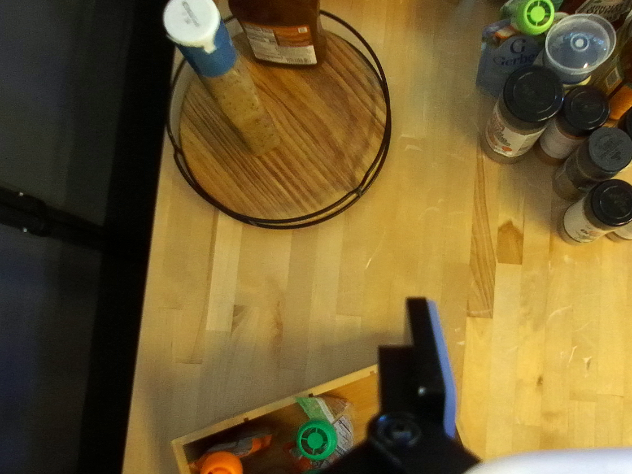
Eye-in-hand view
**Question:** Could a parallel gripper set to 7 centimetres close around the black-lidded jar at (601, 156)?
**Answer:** Yes.

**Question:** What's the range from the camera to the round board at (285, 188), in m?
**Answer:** 0.641 metres.

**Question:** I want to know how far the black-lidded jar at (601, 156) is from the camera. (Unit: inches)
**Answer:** 21.3 inches.

